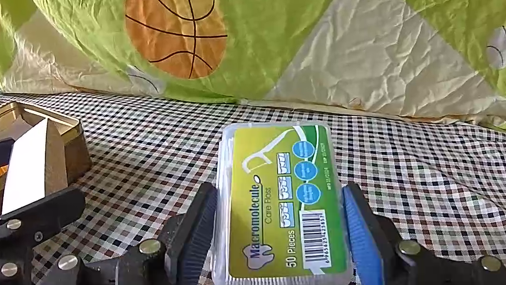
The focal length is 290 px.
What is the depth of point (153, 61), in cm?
38.2
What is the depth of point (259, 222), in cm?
10.3
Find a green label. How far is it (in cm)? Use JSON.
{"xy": [286, 223], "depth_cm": 10.2}
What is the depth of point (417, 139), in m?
0.350
